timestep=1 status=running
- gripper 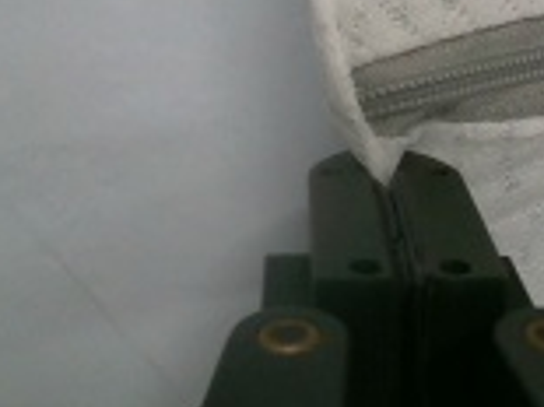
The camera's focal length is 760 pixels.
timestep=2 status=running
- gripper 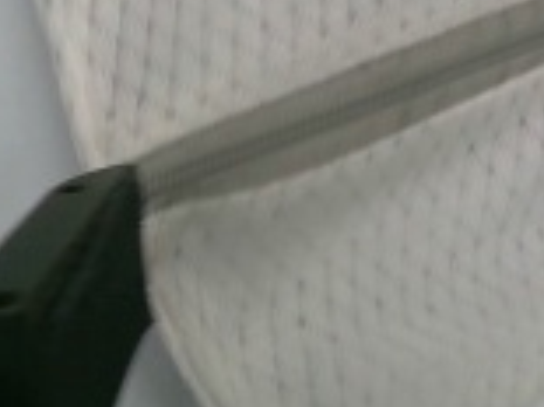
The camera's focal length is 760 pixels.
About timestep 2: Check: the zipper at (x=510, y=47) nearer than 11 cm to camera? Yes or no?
No
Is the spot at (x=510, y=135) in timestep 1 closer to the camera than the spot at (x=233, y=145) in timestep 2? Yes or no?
Yes
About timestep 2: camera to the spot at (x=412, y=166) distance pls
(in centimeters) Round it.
16
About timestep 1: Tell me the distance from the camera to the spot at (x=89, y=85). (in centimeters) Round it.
12
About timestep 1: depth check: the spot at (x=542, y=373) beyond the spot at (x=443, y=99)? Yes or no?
No
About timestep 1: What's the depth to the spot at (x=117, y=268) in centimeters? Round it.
11
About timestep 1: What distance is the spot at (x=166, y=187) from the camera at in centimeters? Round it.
12
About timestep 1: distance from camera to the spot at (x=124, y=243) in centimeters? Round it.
11
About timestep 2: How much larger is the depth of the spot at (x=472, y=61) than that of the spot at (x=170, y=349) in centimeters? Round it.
3
